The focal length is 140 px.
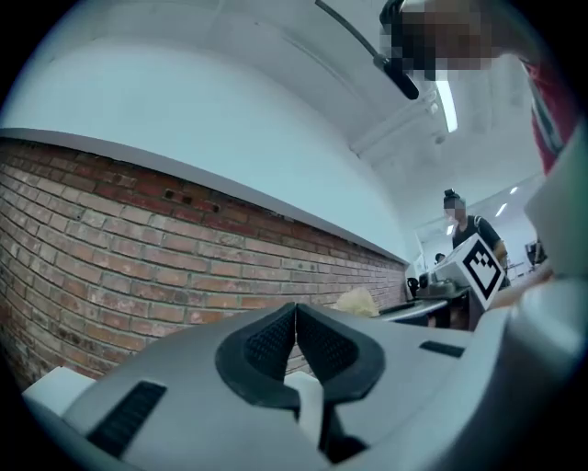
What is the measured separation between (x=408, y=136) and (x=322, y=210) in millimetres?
2582

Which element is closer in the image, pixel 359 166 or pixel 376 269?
pixel 376 269

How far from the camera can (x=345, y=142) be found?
1.742m

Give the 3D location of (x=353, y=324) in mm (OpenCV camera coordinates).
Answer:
(34, 52, 69)

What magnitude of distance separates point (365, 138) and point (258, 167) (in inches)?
75.35

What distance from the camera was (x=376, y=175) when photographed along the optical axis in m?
2.297

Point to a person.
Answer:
(464, 226)

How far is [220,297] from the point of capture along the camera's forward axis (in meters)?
0.449

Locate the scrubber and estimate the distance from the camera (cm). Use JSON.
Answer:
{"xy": [356, 302], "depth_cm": 13.4}

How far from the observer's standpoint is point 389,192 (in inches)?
104.05

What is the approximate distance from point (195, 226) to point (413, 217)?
3.593 m

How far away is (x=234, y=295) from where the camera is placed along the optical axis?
481 millimetres

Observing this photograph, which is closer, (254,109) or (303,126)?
(254,109)

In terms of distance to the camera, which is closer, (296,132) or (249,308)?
(249,308)

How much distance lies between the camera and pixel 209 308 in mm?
413

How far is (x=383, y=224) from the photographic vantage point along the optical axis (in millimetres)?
1500

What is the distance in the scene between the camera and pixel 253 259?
1.892 feet

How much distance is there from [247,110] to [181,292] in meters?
0.988

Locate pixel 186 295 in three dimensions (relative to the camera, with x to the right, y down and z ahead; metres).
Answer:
(-0.364, 0.206, 0.379)
